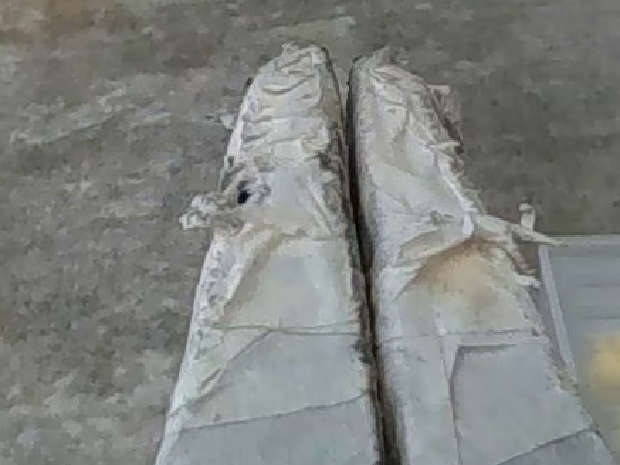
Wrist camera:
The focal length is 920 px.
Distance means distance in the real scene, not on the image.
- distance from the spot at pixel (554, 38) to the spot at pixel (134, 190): 55.1 centimetres
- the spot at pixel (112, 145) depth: 103.7 centimetres
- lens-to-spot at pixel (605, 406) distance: 74.5 centimetres
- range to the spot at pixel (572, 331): 78.6 centimetres
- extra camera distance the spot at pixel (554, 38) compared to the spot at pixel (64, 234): 18.2 centimetres
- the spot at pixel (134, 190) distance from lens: 99.2 centimetres
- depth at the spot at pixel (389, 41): 108.9 centimetres
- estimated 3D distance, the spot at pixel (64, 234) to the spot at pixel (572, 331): 51.0 centimetres
